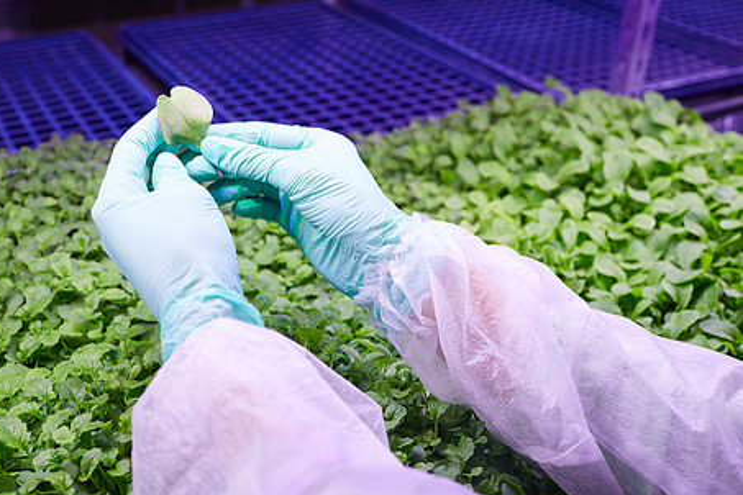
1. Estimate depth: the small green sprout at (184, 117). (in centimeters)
61.2 centimeters
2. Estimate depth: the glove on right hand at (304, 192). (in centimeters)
59.4 centimeters
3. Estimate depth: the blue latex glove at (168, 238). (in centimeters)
53.3 centimeters
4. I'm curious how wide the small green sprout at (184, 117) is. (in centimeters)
4.1 centimeters
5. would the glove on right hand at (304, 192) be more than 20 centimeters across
nope
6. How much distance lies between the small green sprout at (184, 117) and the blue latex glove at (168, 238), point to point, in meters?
0.125 meters
